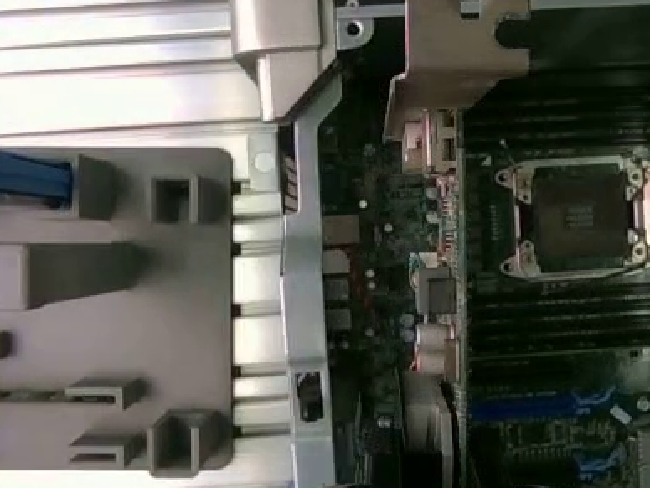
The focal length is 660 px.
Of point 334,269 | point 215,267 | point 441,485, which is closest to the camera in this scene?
point 441,485

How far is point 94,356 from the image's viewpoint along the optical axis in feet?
1.449

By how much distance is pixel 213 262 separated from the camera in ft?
1.426

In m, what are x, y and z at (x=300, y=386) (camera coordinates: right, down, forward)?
(-0.009, 0.057, 0.265)

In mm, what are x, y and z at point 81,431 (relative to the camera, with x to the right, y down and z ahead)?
(-156, 121, 443)

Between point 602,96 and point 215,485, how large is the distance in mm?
352

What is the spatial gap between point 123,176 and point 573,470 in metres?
0.342

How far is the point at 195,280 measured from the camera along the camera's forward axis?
436 mm

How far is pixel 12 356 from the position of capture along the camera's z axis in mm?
446

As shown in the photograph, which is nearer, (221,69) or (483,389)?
(483,389)

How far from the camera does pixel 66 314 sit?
0.442 metres

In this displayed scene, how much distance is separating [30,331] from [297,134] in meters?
0.262

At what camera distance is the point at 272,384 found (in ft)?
1.433

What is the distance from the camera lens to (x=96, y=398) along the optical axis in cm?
42.1

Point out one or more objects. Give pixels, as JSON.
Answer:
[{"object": "gpu", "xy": [443, 260]}]

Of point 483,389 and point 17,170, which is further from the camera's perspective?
point 483,389

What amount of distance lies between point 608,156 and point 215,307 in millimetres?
267

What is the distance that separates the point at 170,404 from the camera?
0.438 meters
